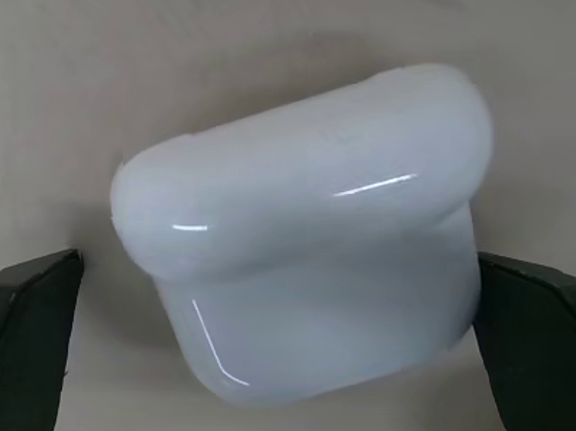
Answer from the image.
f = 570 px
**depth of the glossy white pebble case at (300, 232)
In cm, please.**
Roughly 7.6 cm from the viewpoint.

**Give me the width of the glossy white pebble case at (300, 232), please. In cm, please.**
I'd put it at 4.5 cm.

